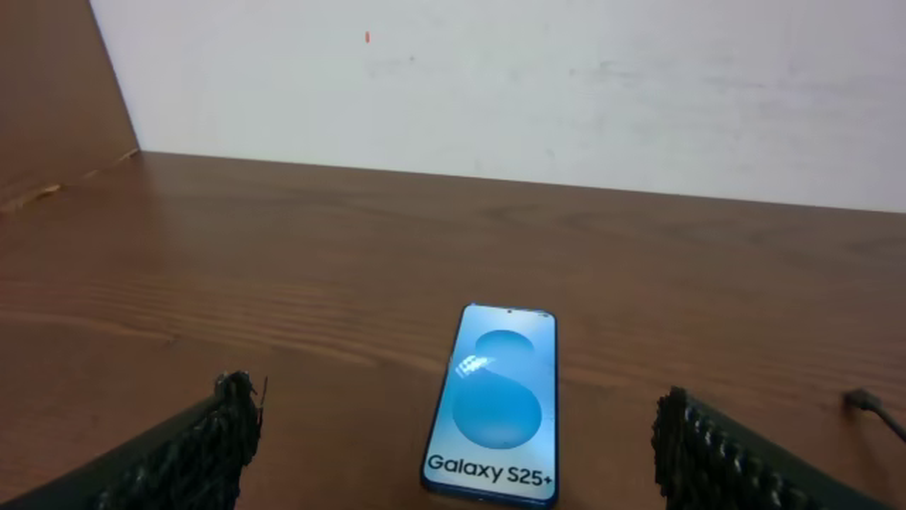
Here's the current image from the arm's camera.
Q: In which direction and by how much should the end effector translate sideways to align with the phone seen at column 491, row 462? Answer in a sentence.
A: I'd say 2.0 centimeters to the right.
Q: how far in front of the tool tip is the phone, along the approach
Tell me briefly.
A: Approx. 10.5 centimeters.
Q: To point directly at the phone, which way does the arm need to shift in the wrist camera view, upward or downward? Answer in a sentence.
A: Go down.
